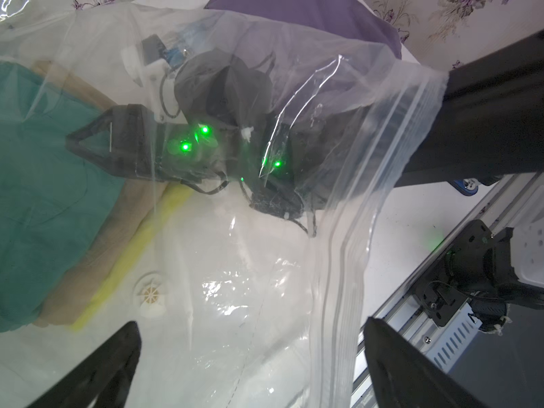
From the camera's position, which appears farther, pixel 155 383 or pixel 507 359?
pixel 507 359

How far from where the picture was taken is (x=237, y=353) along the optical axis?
32.4 centimetres

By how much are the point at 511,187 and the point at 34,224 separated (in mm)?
798

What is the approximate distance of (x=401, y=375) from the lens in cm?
7.8

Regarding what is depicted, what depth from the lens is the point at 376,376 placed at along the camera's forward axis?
0.092 m

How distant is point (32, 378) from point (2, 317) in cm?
12.5

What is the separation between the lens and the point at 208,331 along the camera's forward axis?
1.058ft

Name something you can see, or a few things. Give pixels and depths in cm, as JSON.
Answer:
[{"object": "round white valve", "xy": [151, 296], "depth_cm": 31.5}]

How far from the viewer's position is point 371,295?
0.389 m

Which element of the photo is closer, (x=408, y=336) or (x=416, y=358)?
(x=416, y=358)

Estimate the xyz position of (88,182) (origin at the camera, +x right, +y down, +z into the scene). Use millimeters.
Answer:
(-208, -23, 244)

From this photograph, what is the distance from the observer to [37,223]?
22.8cm

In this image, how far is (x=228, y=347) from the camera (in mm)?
323

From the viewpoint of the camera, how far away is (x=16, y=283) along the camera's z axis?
0.216 m

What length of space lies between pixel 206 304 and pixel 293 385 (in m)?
0.164

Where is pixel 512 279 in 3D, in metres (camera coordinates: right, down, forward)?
(0.310, 0.091, 0.320)

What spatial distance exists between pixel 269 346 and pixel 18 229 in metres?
0.334

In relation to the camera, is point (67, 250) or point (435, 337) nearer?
point (67, 250)
